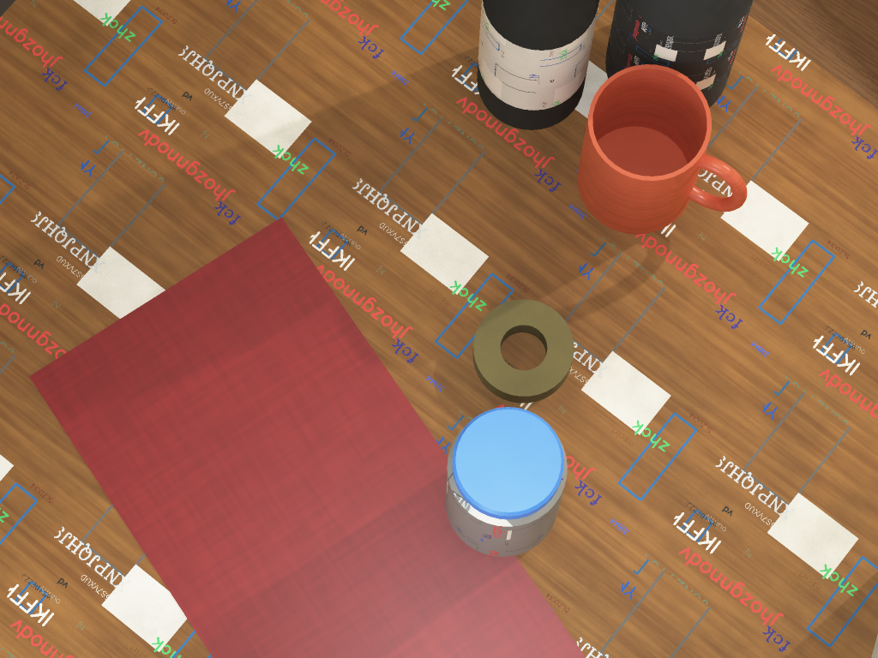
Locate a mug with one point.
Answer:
(649,141)

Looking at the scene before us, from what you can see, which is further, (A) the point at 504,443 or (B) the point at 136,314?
(B) the point at 136,314

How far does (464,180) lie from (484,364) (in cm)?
14.0

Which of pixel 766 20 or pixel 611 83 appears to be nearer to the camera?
pixel 611 83

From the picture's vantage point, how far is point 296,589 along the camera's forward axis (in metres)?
1.73

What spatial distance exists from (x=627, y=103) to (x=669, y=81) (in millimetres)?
52

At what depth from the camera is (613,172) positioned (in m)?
1.70

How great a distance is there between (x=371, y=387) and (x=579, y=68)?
25.8 cm

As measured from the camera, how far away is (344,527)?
1.74 meters

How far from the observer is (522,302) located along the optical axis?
1.77 meters

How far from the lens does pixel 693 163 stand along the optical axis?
169.3cm

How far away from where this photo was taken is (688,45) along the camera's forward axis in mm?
1684

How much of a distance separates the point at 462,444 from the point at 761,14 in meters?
1.15

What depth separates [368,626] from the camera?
1723mm

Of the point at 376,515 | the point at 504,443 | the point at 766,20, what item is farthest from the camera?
the point at 766,20

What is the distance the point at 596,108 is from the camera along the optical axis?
172.3 cm

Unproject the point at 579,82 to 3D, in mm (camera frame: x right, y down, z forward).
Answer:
(96, -169, 1774)

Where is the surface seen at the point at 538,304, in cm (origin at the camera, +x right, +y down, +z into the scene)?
(6.8, -1.7, 176.6)
